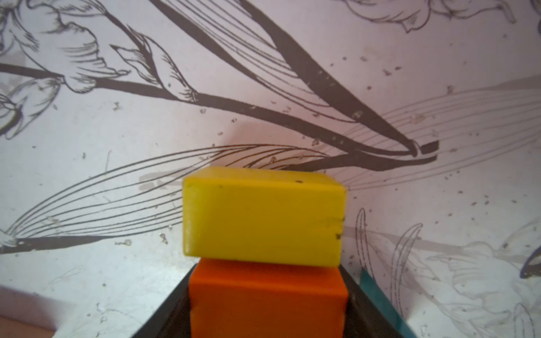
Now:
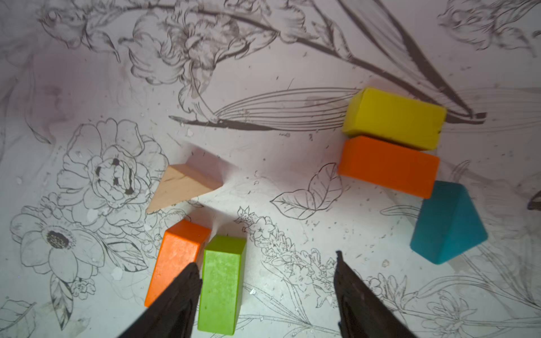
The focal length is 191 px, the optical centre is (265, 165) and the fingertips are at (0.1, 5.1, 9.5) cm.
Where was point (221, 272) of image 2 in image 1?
out of view
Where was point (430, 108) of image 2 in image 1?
[317, 190]
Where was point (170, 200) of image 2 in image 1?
out of view
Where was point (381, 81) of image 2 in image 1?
[253, 125]
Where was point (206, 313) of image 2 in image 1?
out of view
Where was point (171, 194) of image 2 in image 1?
out of view
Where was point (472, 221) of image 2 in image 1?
out of view
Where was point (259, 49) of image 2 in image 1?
[39, 113]
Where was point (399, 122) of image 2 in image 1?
[262, 232]
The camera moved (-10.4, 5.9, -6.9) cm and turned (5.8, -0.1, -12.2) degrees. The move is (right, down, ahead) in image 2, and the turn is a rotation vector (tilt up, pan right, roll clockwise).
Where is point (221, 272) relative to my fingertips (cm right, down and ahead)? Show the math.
In image 1: out of view, so can't triangulate
Estimated depth ≈ 14.6 cm
Right of the camera ≈ -3.3 cm
Down from the camera ≈ 7.7 cm
Offset = (right, down, depth) - fingertips = (-3.3, 7.7, 14.6) - (0.1, 5.1, 9.5) = (-3.4, 2.6, 5.1) cm
Between the fingers? no
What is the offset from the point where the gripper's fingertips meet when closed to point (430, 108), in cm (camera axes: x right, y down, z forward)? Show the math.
In image 1: (317, 190)
Lens distortion: small
Without the rotation = (317, 190) rotated by (-5.8, 0.1, 12.2) degrees = (310, 221)
Parallax in x = 310 - 430 = -120 px
Pixels from centre = 310 - 265 = 45 px
Depth = (focal length * move right - pixels from centre * move ahead) / parallax = (191 * (-10.4) - 45 * (-6.9)) / (-120) = (-1986.4 - (-310.5)) / (-120) = -1675.9 / (-120) = 14.0 cm
Right of the camera ≈ 12.2 cm
Down from the camera ≈ -3.9 cm
Offset = (right, down, depth) - fingertips = (12.2, -3.9, 14.0) - (0.1, 5.1, 9.5) = (12.1, -9.0, 4.5) cm
Between the fingers? no
